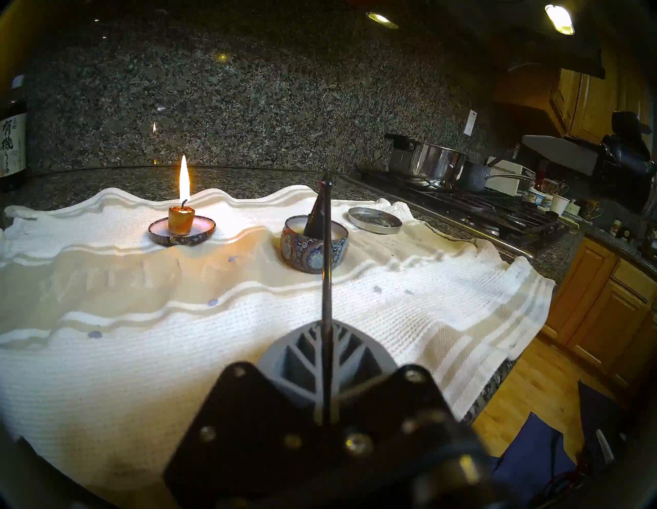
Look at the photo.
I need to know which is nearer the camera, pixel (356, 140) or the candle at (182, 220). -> The candle at (182, 220).
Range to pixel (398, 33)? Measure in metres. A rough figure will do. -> ~0.64m.
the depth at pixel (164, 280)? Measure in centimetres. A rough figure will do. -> ~17cm.
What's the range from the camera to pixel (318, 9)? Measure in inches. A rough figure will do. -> ~20in.
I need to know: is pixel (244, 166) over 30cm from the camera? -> Yes.
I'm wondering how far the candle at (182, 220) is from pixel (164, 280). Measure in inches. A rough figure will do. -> ~3in.
